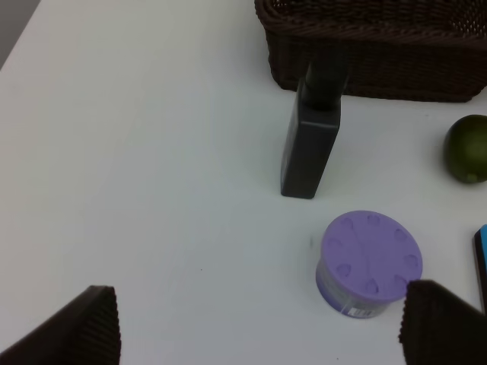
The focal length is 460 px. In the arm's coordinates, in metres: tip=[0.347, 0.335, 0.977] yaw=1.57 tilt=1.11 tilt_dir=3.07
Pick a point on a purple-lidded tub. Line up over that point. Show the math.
Purple-lidded tub: pixel (370, 262)
Going straight down, the gripper lands: below the image
Error right in the image: about 0.115 m
Error up in the image: about 0.121 m
Image right, in the arm's axes = (cos(yaw), sin(yaw)) = (cos(1.57), sin(1.57)) = (0.001, 1.000)
Image up, in the arm's axes = (-sin(yaw), cos(yaw)) = (-1.000, 0.001)
Move = error right * image right + error up * image up = 0.115 * (0.001, 1.000) + 0.121 * (-1.000, 0.001) = (-0.121, 0.115) m
Goal = tip + move = (0.347, 0.335) + (-0.121, 0.115) = (0.226, 0.450) m
Length of the move = sqrt((-0.121)^2 + 0.115^2) = 0.167 m
Already lined up (within 0.02 m)? 0.167 >= 0.02, so no
